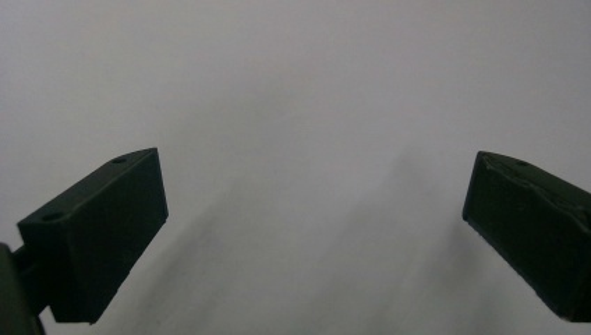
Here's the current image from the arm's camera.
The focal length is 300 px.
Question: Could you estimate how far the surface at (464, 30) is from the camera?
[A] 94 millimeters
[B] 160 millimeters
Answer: B

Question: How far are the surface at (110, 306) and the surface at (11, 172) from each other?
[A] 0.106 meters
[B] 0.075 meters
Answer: B

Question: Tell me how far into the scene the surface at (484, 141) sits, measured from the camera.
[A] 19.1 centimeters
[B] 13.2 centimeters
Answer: B

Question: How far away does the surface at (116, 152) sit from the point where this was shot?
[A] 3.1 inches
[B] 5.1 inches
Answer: B

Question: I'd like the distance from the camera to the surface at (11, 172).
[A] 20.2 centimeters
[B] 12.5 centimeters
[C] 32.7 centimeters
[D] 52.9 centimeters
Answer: B

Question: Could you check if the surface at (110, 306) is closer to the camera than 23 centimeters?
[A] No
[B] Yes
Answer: B

